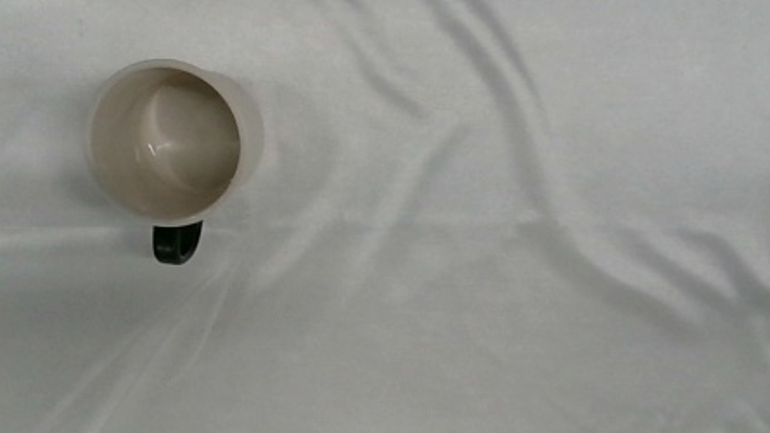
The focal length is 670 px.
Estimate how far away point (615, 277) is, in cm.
48.8
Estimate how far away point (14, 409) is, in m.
0.495
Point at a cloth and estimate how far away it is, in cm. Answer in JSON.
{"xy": [526, 28], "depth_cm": 45.6}
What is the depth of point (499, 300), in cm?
48.9
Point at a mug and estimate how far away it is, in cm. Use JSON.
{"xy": [173, 127], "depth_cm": 45.9}
